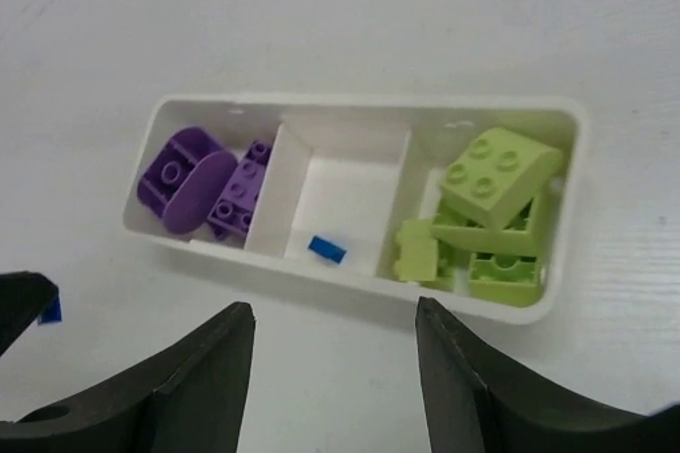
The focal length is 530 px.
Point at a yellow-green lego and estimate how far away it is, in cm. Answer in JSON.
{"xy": [505, 167], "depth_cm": 22.0}
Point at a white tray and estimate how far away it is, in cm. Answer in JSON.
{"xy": [357, 165], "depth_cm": 33.2}
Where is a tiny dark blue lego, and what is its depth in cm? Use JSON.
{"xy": [330, 252], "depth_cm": 31.1}
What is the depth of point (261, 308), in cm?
34.4
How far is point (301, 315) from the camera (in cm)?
32.9
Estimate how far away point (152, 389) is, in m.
0.085
